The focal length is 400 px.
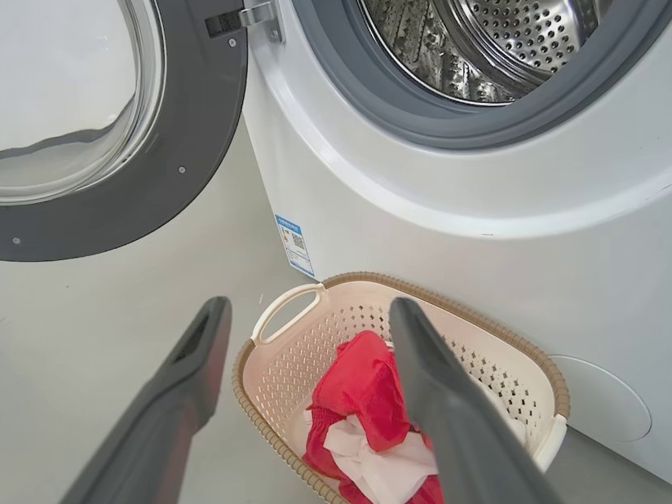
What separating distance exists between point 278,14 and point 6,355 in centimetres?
81.4

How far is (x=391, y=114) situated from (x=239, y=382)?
0.319 meters

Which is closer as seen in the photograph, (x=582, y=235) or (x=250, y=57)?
(x=582, y=235)

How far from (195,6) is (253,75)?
11.2cm

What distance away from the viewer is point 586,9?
566 millimetres

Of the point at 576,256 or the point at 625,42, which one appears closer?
the point at 625,42

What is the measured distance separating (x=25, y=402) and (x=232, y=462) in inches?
16.82

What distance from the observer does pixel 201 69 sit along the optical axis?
0.434 m

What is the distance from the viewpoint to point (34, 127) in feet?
1.268

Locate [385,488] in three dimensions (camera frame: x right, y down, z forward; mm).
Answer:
(50, 242, 400)

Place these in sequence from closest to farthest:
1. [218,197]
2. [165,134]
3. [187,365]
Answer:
[187,365] < [165,134] < [218,197]

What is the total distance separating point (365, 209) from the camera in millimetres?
490

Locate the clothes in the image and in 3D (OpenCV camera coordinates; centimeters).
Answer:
(359, 383), at (2.3, 13.3, 40.2)

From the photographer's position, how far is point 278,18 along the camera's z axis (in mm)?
445

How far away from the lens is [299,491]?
1.485 feet

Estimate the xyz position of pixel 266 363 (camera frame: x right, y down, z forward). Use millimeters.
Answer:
(-84, 134, 469)

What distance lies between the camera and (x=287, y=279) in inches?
30.17

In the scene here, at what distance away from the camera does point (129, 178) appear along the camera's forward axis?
17.79 inches
